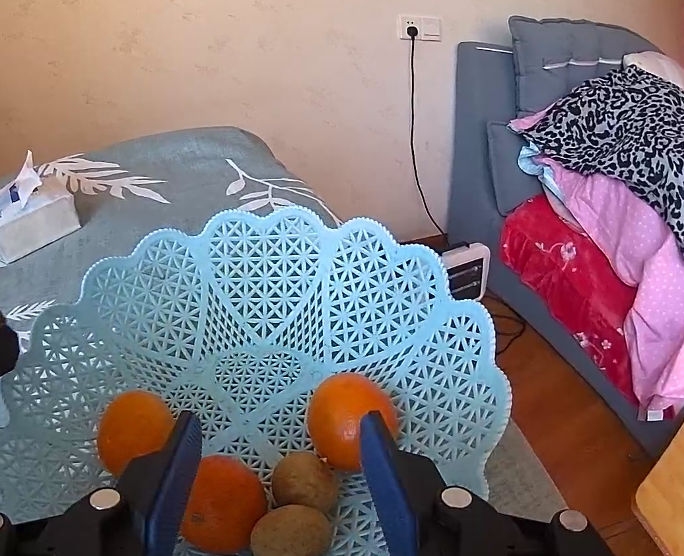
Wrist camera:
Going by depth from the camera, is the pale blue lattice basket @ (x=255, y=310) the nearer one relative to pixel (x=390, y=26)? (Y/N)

Y

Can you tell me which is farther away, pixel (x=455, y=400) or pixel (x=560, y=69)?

Pixel (x=560, y=69)

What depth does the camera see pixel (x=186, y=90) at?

102.3 centimeters

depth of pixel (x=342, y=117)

127.3 centimeters

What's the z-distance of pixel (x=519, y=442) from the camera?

17.8 centimeters

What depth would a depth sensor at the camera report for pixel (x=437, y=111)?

140.6 centimeters

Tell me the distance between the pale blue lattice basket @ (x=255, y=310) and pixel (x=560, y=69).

150.8 centimeters

